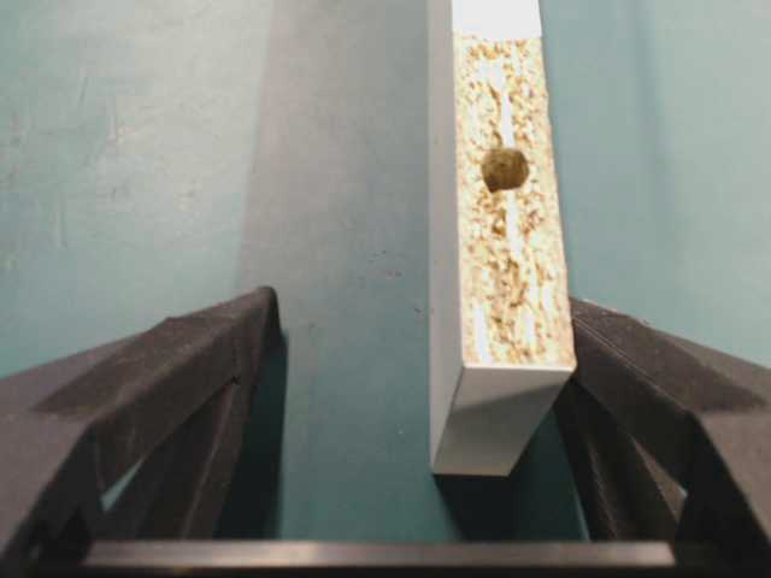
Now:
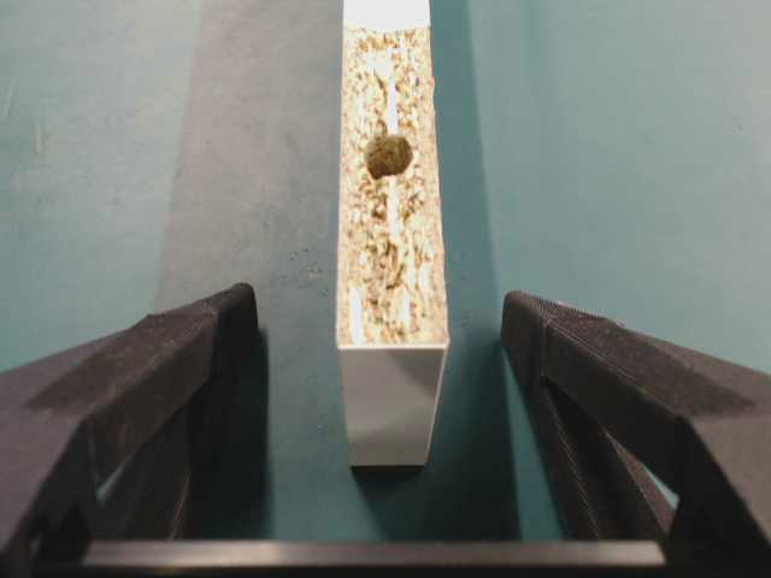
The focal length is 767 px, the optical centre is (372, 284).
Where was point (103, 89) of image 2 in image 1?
[177, 77]
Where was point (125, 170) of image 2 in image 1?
[201, 162]
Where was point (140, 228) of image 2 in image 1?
[216, 222]
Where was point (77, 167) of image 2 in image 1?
[152, 157]
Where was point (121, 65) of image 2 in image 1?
[195, 53]
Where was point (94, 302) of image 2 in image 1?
[170, 297]
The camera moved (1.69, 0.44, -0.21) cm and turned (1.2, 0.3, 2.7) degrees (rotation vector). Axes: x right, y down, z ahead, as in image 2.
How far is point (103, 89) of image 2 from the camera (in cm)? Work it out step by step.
In image 1: (177, 77)
Lens distortion: small
With the camera's turn undone = (177, 77) rotated by (-1.2, -0.3, -2.7) degrees = (165, 103)
Parallax in x = 165 − 103 = 62 px
Pixels from centre = 165 − 372 = -207 px
Depth = (focal length × move right − pixels from centre × move ahead) ÷ parallax = (767 × 1.69 − (-207) × (-0.21)) ÷ 62 = (1296.23 − 43.47) ÷ 62 = 1252.76 ÷ 62 = 20.2 cm
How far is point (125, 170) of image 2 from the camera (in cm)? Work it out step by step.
In image 1: (201, 162)
Lens distortion: small
With the camera's turn undone = (201, 162) rotated by (-1.2, -0.3, -2.7) degrees = (192, 187)
Parallax in x = 192 − 125 = 67 px
Pixels from centre = 192 − 372 = -180 px
Depth = (focal length × move right − pixels from centre × move ahead) ÷ parallax = (767 × 1.69 − (-180) × (-0.21)) ÷ 67 = (1296.23 − 37.8) ÷ 67 = 1258.43 ÷ 67 = 18.8 cm
